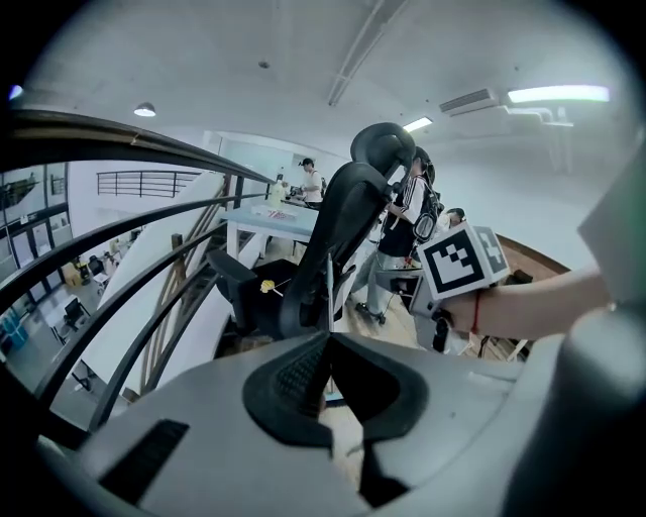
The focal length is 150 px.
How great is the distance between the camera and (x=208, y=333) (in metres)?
0.67

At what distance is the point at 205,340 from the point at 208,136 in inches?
208.22

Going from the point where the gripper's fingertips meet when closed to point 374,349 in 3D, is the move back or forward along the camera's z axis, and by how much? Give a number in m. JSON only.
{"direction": "back", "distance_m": 0.034}

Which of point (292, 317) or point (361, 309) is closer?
point (292, 317)

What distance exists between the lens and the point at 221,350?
0.71m

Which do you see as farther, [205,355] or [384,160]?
[205,355]

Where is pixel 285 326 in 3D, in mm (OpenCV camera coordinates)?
(-135, 234, 477)

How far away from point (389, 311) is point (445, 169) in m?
3.76

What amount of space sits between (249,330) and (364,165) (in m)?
0.69

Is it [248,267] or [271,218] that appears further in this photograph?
[248,267]

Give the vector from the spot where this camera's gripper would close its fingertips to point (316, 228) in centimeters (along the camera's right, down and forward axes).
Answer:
(-2.8, -11.7, 22.8)

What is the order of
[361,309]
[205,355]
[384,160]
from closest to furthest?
[384,160] < [205,355] < [361,309]

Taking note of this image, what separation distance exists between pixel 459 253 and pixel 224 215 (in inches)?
33.08

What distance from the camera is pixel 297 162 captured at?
4051mm

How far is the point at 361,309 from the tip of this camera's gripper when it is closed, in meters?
1.45

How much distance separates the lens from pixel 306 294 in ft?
1.87

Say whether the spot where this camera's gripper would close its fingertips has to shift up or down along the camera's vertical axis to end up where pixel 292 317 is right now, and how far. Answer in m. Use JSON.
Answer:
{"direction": "down", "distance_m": 0.150}

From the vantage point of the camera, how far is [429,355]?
61 millimetres

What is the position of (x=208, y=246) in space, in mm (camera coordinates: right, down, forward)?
(-2582, -227, 2884)

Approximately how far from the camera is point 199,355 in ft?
1.78

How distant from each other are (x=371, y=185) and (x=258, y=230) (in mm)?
575

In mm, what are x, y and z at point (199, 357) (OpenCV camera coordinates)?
(-614, 492, 534)

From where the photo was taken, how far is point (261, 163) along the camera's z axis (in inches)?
155.86

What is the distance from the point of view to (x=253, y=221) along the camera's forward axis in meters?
0.69

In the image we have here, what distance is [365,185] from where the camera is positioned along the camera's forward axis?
33.9 cm

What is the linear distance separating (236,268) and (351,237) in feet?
1.61

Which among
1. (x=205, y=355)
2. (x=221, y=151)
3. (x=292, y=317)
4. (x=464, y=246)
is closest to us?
(x=464, y=246)
